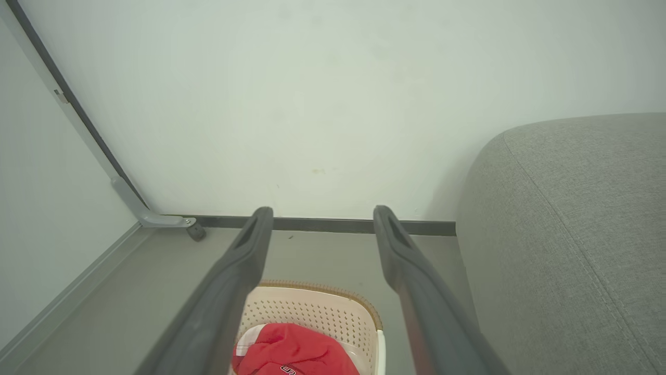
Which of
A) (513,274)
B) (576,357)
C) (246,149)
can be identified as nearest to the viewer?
(576,357)

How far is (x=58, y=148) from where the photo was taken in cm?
62.1

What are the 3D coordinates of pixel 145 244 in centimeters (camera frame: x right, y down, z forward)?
(-65.0, 12.4, 85.6)

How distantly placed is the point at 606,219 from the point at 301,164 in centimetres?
54.1

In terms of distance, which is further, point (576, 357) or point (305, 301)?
point (305, 301)

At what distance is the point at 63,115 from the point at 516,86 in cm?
104.4

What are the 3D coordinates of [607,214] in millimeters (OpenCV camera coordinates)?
(244, 5, 216)

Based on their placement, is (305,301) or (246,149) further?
(246,149)

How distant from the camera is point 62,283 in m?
0.64

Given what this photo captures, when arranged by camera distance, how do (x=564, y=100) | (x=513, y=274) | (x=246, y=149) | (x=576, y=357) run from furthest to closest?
(x=246, y=149), (x=564, y=100), (x=513, y=274), (x=576, y=357)

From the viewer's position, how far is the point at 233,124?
60.2 centimetres

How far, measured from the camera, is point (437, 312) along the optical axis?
0.06 meters

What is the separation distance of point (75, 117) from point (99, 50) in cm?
22.4

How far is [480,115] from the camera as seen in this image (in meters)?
0.46

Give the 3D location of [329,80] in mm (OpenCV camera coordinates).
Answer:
(-10, -248, 489)

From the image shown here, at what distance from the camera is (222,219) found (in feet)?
2.76

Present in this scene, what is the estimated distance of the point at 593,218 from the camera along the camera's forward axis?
221 mm

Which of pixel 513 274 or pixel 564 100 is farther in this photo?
pixel 564 100

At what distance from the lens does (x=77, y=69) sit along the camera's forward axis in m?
0.60

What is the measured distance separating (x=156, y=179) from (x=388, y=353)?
81.8 cm

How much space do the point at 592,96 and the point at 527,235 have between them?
1.076 ft

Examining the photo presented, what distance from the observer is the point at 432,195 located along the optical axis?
0.60 m

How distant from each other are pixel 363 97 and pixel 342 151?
5.04 inches
